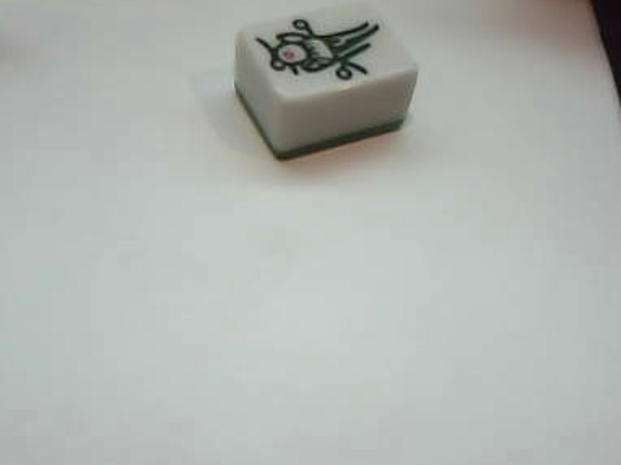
Q: Jaw opening for the face-up tile?
A: 0.049 meters
